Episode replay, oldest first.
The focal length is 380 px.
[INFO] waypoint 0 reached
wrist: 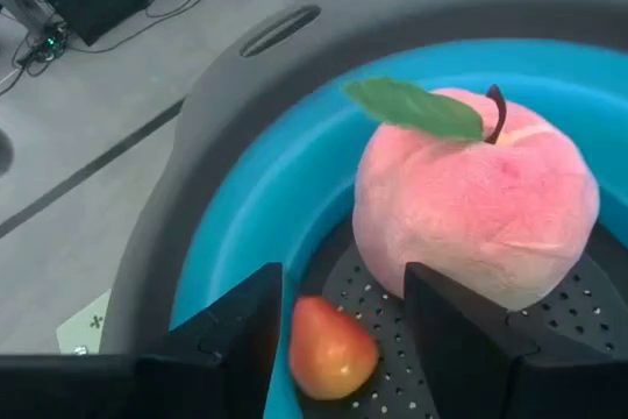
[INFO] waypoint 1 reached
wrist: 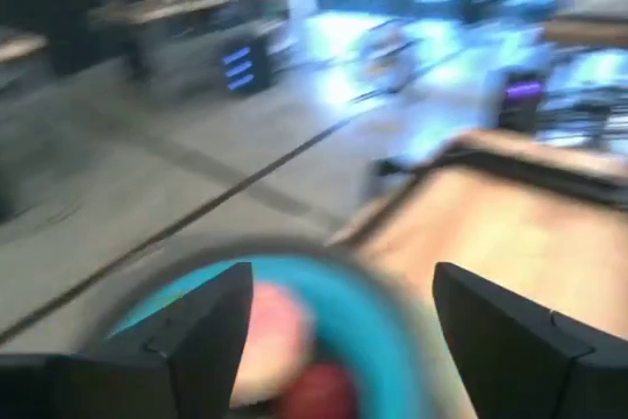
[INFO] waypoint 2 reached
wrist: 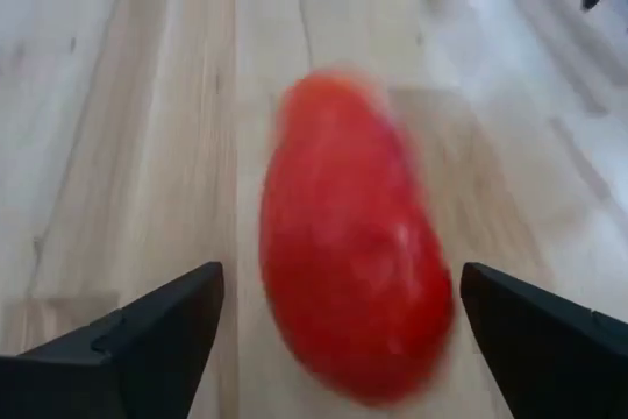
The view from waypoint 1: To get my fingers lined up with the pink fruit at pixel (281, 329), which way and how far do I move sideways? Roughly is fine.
left: 3 centimetres
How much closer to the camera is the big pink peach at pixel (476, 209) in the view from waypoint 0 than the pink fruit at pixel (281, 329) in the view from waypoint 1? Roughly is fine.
14 centimetres
